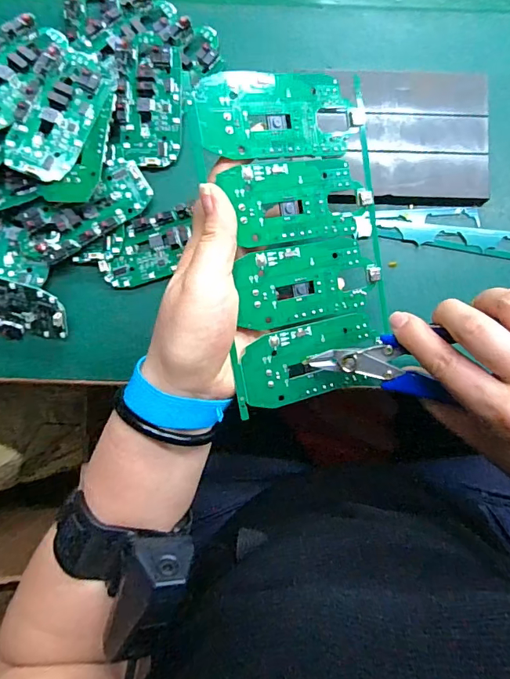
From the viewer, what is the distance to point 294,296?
0.867ft

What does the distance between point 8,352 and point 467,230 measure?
0.351 m

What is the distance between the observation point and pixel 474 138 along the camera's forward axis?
308 mm

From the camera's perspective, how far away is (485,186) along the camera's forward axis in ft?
1.006

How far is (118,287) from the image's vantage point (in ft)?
1.108

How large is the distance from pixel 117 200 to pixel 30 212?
58 millimetres

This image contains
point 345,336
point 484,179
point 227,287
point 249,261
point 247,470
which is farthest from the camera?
point 247,470

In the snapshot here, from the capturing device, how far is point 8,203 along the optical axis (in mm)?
322

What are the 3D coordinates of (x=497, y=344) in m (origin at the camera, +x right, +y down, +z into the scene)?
(0.116, 0.002, 0.199)

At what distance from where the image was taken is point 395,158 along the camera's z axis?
1.029ft

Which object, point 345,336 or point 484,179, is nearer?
point 345,336

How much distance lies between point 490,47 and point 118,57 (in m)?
0.286

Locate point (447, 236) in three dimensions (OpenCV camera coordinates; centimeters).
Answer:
(14.7, -7.9, 31.7)

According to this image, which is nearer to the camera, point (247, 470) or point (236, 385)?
point (236, 385)

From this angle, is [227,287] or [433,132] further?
[433,132]

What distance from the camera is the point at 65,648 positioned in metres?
0.272

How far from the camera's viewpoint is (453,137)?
31.0 cm

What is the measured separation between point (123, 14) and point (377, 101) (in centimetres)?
20.5

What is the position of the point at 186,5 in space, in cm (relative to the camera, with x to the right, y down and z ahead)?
(-5.5, -27.2, 34.7)

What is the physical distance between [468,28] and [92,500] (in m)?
0.427

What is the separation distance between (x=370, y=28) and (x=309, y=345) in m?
0.261

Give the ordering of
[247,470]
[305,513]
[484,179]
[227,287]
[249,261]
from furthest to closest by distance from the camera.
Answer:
[247,470] → [305,513] → [484,179] → [249,261] → [227,287]

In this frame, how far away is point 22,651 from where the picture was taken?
0.918ft
